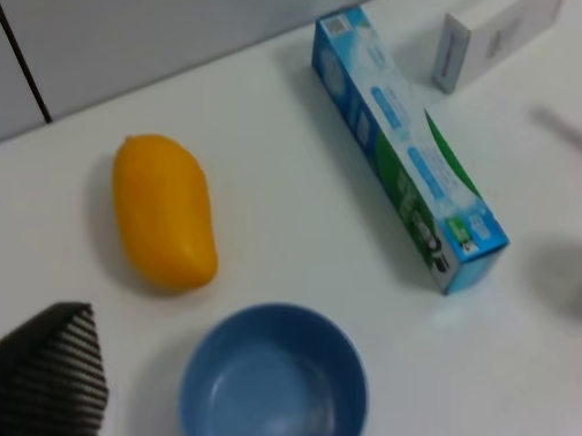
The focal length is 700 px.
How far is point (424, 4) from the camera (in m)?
0.700
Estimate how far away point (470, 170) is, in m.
0.593
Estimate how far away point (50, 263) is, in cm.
47.8
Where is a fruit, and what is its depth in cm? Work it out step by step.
Position in the image: (160, 187)
Edges: (152, 135), (174, 290)
Size in the image = sqrt((174 - 152)^2 + (290 - 135)^2) = 157 px
Actual size ≈ 10.4 cm
Distance from the camera = focal length * actual size / size in the image = 700 * 10.4 / 157 = 46.4 cm
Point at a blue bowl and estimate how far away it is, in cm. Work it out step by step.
Position in the image: (276, 371)
Edges: (187, 370), (362, 370)
Size in the image = 362 - 187 = 175 px
Actual size ≈ 10.5 cm
Distance from the camera = focal length * actual size / size in the image = 700 * 10.5 / 175 = 42.0 cm
